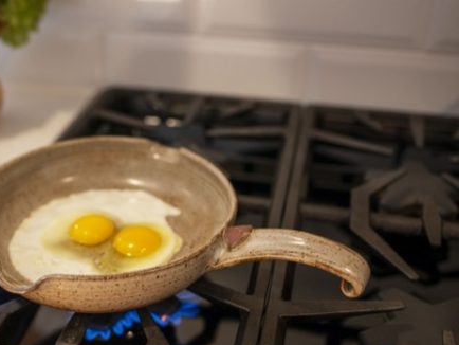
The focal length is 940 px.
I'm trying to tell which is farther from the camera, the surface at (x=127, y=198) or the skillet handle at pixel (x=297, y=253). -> the surface at (x=127, y=198)
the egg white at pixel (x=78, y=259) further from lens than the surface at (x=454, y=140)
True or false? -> false
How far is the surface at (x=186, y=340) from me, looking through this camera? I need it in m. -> 0.891 m
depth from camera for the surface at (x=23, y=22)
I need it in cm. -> 113.9 cm
